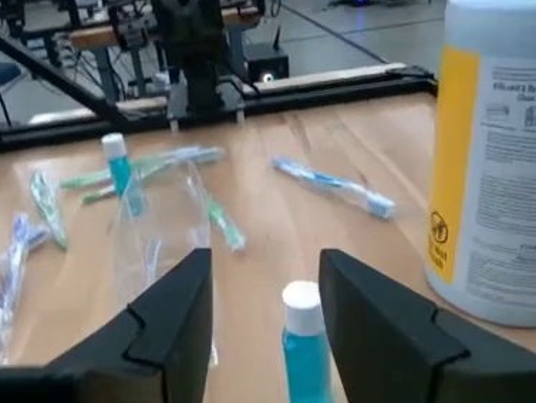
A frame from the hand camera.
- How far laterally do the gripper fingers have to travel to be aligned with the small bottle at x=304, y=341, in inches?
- Right: 1.2 inches
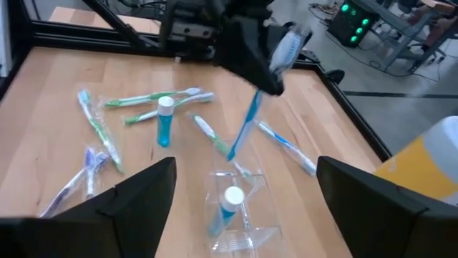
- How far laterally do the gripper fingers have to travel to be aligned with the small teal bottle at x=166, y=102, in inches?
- Left: 4.0 inches
